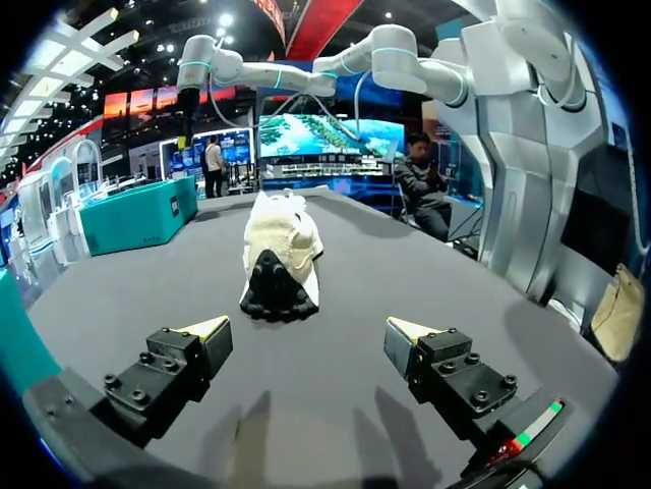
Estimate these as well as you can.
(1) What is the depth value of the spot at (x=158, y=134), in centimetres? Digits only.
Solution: 350.6
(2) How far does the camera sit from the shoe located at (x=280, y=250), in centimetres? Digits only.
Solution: 19.6
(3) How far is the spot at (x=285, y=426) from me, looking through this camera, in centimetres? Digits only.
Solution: 11.1
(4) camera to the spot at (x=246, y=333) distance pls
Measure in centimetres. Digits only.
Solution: 20.1
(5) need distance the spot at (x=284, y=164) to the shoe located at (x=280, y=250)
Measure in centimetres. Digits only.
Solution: 250.6
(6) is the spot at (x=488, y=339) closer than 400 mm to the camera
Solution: yes
